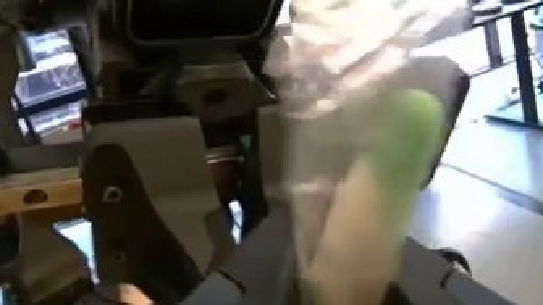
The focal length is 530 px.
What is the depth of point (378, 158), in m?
0.07
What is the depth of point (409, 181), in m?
0.07
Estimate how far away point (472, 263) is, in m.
2.08
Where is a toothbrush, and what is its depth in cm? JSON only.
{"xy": [353, 268], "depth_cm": 7.4}
